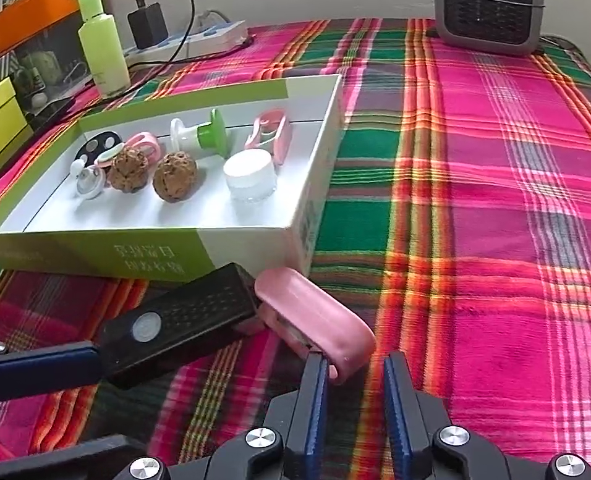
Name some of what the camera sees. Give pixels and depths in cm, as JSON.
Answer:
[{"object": "white jar", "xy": [250, 176], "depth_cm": 19.6}, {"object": "pink oblong case", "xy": [315, 313], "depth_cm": 12.6}, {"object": "green-and-white box", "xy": [138, 250], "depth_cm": 16.1}]

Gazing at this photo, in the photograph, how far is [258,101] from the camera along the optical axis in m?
0.254

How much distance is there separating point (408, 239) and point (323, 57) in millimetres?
273

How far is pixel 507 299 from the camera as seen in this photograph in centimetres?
13.5

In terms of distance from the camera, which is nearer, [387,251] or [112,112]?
[387,251]

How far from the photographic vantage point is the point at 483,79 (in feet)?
0.936

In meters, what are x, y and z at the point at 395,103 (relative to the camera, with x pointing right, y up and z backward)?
(0.072, 0.103, -0.264)

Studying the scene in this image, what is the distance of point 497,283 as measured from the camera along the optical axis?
0.141m

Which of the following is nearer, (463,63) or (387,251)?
(387,251)

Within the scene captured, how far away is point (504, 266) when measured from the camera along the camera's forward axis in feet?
0.478

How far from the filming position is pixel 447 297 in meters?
0.142

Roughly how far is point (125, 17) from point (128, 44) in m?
0.061

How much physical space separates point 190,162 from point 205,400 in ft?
0.447

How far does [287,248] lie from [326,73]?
24.4 cm

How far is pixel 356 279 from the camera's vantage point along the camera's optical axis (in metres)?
0.157

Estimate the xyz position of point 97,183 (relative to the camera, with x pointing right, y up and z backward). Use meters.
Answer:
(-0.142, 0.042, -0.244)

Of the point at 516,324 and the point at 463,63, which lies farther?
the point at 463,63

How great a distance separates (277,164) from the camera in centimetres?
22.7
